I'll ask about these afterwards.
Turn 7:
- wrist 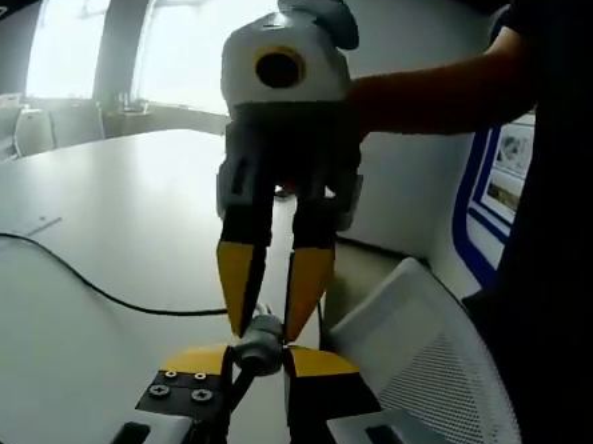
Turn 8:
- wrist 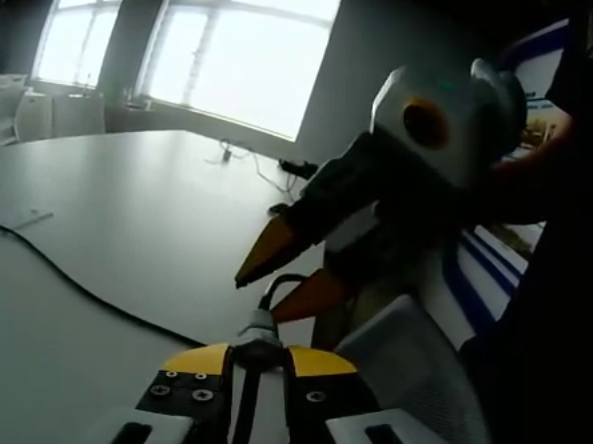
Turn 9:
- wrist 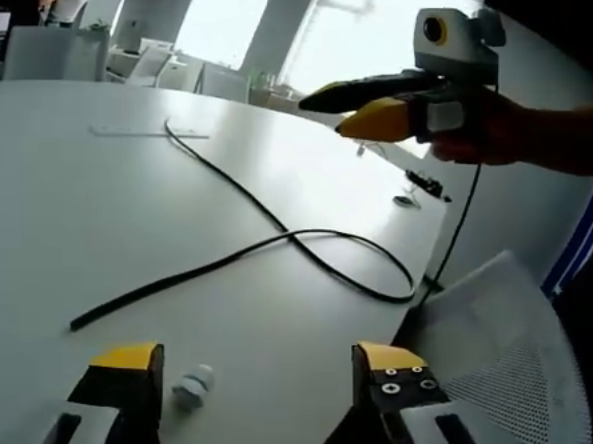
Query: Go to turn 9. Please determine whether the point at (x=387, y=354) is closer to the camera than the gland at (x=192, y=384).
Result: Yes.
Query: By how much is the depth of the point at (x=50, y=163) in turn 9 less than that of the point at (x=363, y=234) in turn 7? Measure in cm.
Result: 232.3 cm.
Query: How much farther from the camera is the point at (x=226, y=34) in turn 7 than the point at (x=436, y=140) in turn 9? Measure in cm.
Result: 194.9 cm.
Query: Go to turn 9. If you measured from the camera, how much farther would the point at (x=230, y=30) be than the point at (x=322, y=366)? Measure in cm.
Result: 307.6 cm.
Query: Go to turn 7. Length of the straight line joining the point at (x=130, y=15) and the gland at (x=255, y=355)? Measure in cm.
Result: 364.6 cm.
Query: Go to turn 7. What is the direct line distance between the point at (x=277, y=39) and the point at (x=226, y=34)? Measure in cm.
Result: 273.0 cm.
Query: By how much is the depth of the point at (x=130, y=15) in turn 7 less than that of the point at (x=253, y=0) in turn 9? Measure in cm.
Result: 88.9 cm.
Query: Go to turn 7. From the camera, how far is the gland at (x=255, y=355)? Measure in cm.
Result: 11.0 cm.
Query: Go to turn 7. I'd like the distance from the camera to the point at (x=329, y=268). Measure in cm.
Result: 14.2 cm.
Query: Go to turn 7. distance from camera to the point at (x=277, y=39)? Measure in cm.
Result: 12.5 cm.
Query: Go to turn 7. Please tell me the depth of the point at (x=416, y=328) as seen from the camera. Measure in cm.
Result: 29.8 cm.
